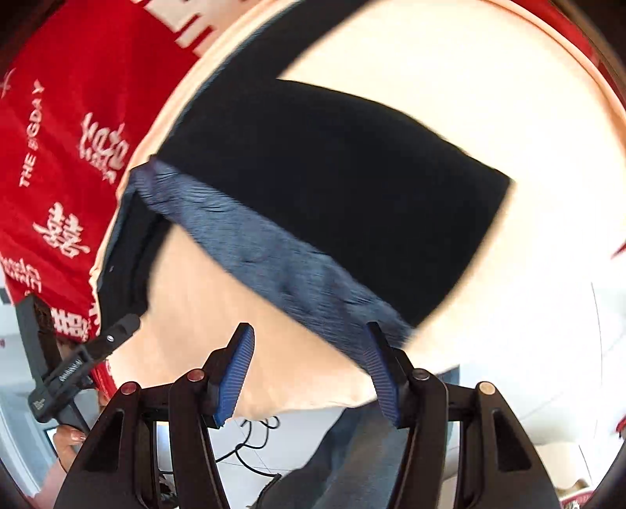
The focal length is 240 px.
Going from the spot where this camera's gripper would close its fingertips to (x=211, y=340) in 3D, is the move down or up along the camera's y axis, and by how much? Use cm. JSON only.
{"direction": "down", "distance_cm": 4.5}

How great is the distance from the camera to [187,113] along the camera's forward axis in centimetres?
26.2

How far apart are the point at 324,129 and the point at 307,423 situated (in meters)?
0.865

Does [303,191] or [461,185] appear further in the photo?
[303,191]

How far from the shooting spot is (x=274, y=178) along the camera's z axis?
164 mm

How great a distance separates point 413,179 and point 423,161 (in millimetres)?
14

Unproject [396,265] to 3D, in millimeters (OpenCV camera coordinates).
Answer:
(52, -1, 132)

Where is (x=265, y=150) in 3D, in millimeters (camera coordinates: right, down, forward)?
(-31, -90, 168)

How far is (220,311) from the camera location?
0.232 meters

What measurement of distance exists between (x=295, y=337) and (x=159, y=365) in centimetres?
28.1

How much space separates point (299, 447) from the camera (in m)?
0.747

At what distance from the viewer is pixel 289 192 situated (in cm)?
15.9

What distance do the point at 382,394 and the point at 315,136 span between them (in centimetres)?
16.1

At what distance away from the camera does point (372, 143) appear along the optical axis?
0.136 m

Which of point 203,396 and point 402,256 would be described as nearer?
point 203,396

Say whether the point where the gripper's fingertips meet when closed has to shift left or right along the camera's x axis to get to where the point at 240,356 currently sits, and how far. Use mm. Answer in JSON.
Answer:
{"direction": "left", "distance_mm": 29}

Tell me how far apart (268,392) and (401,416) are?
0.625ft

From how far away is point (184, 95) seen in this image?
293 mm

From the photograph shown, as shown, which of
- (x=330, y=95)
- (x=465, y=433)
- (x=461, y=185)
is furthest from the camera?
(x=330, y=95)

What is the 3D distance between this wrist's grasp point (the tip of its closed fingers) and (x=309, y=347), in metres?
0.072

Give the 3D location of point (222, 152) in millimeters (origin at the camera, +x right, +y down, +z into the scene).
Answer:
(-72, -99, 182)

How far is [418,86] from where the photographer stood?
0.399ft

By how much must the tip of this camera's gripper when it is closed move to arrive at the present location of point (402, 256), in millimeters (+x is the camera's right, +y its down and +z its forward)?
(54, -43, 1)

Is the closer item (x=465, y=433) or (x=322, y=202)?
(x=465, y=433)

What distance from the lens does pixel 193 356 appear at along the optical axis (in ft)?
0.871

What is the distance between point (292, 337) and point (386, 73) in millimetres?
230

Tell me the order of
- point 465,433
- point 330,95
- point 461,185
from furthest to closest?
point 330,95, point 461,185, point 465,433
